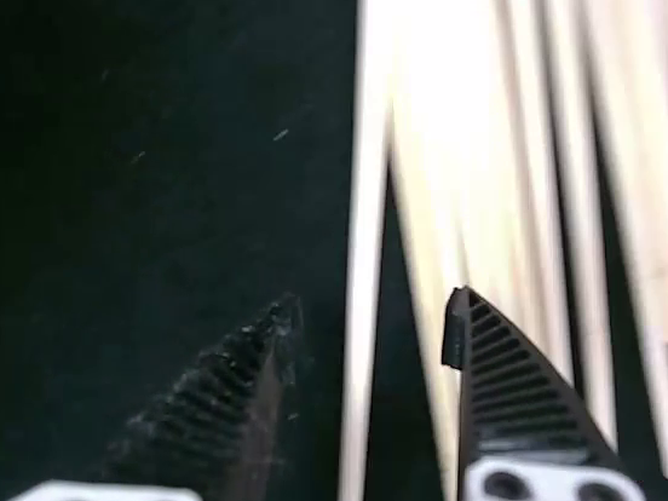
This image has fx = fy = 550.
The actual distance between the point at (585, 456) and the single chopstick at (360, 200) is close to 7.4 centimetres.
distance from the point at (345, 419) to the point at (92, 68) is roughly 10.3 centimetres
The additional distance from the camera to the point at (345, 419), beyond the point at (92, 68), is 2.5 centimetres.
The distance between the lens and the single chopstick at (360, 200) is 13.3 centimetres.
